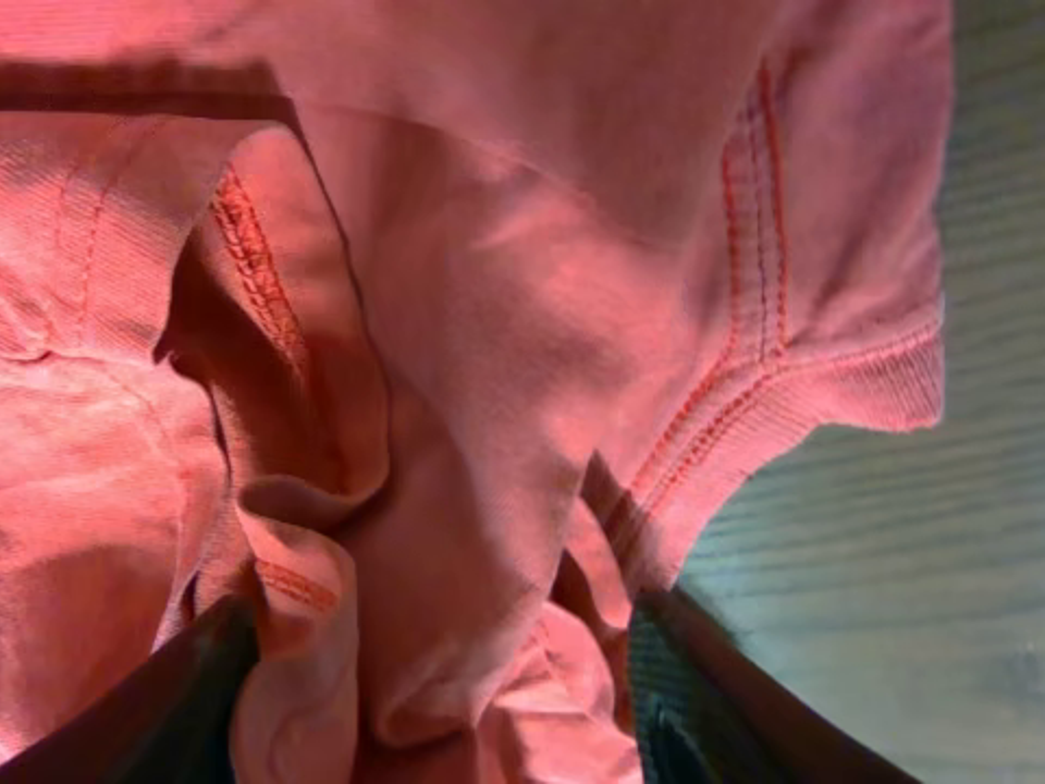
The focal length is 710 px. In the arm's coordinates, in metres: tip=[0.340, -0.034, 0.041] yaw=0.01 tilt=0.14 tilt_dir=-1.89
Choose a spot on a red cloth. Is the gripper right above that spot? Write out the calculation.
Red cloth: at (321, 305)
Where the gripper would land: (442, 540)
Gap right in the picture ≈ -0.021 m
Gap up in the picture ≈ 0.029 m
Picture right, in the arm's axes = (cos(yaw), sin(yaw)) = (cos(0.01), sin(0.01)) = (1.000, 0.010)
Picture up, in the arm's axes = (-sin(yaw), cos(yaw)) = (-0.010, 1.000)
Move = gap right * picture right + gap up * picture up = -0.021 * (1.000, 0.010) + 0.029 * (-0.010, 1.000) = (-0.021, 0.029) m
Target = tip + move = (0.340, -0.034) + (-0.021, 0.029) = (0.319, -0.005) m
Length of the move = sqrt((-0.021)^2 + 0.029^2) = 0.036 m
Lined up (within 0.02 m)? 0.036 >= 0.02, so no
